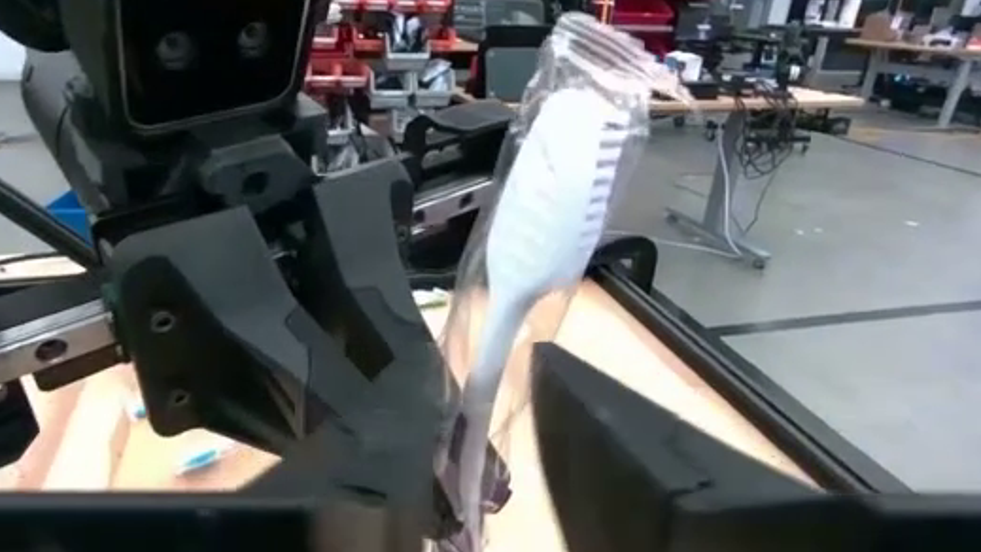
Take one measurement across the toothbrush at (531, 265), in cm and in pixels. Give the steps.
True span ≈ 6.6 cm
Endpoints: (459, 458), (596, 94)
Span in pixels = √((596 − 459)² + (458 − 94)²) = 389 px
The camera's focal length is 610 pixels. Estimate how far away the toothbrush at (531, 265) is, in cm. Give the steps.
Distance from the camera = focal length × true span ÷ span in pixels = 610 × 6.6 ÷ 389 = 10.3 cm
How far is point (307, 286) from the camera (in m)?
0.16
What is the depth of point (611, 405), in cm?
7.8
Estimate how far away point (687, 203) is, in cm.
354.1
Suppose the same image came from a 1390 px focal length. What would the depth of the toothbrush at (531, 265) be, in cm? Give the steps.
Distance from the camera = focal length × true span ÷ span in pixels = 1390 × 6.6 ÷ 389 = 23.6 cm
